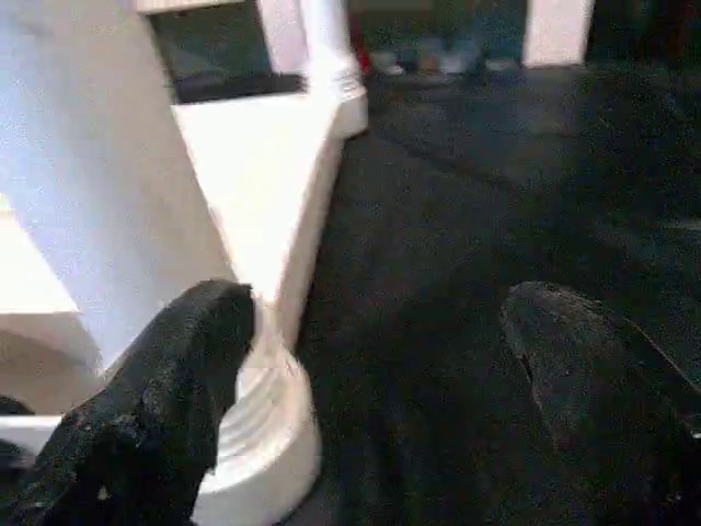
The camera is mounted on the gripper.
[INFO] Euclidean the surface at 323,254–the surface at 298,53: 50.7 cm.
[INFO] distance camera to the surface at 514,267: 23.9 cm.
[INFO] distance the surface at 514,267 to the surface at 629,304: 5.8 cm.
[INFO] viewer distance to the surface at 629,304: 20.5 cm.
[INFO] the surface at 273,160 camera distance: 38.2 cm.
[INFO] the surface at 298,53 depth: 66.2 cm.
